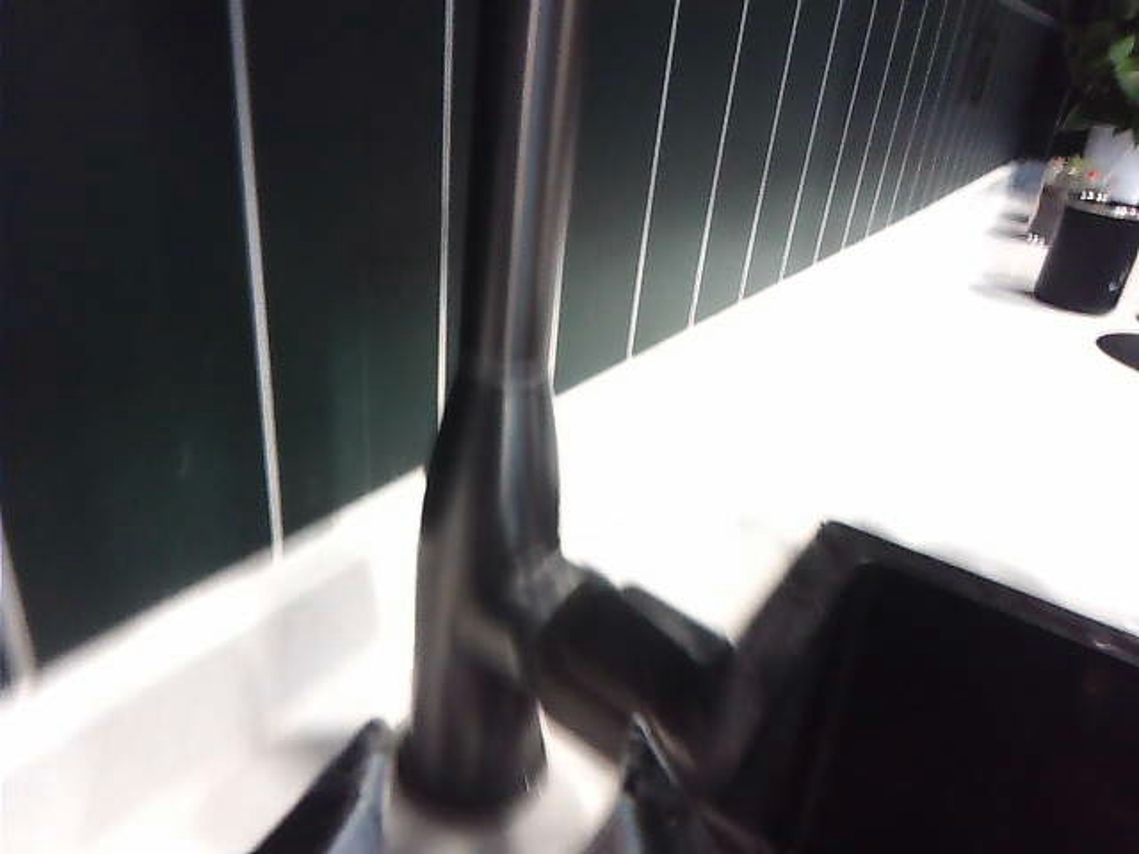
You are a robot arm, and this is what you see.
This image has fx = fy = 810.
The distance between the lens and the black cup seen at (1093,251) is 0.834 m.
